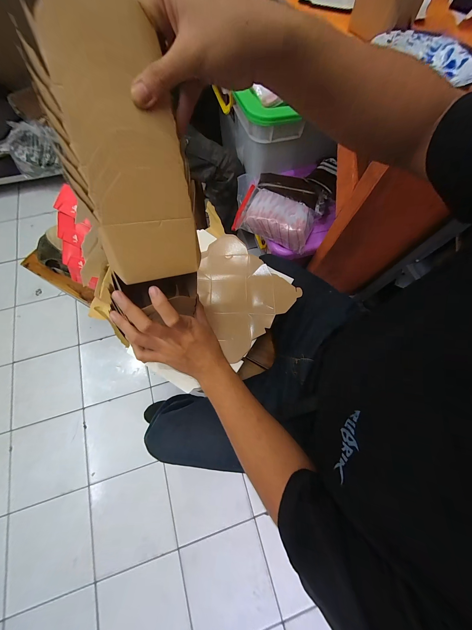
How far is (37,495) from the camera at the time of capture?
0.826 metres

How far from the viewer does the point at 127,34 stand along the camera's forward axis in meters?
0.191

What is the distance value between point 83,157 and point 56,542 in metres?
1.206

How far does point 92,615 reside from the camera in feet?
2.336

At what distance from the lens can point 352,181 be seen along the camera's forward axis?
50.1 cm

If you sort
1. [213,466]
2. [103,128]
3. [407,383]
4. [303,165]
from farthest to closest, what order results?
[303,165] > [213,466] > [407,383] > [103,128]

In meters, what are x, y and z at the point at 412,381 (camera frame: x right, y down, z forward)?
(0.310, 0.116, 0.388)

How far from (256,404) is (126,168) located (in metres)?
0.330

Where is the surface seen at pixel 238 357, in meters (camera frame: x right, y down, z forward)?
(0.004, 0.091, 0.476)

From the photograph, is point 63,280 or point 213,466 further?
point 63,280

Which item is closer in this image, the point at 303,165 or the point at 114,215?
the point at 114,215

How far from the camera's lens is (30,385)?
0.970 meters

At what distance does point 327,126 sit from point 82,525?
130.7cm

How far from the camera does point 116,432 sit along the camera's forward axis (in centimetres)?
92.9

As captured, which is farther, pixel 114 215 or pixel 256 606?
pixel 256 606

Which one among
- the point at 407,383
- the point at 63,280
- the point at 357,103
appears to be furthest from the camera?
the point at 63,280

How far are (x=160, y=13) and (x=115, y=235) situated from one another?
187 millimetres

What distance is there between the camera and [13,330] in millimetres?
1040

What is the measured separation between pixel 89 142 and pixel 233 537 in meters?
1.150

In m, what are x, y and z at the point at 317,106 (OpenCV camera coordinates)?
(0.093, -0.239, 0.254)

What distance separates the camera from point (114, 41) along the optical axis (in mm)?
189

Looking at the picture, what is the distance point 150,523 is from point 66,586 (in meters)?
0.287

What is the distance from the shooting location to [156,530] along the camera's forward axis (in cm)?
82.0
